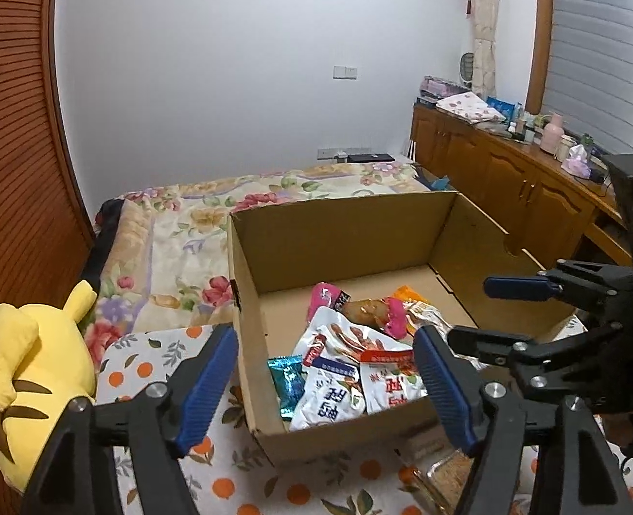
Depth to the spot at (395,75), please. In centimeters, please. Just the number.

180.1

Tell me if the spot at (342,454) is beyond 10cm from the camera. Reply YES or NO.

YES

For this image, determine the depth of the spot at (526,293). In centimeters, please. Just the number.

17.8

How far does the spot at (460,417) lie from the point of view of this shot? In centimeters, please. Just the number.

6.4

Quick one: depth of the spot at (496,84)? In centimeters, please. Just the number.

155.4

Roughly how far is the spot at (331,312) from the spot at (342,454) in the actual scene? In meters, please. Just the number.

0.152

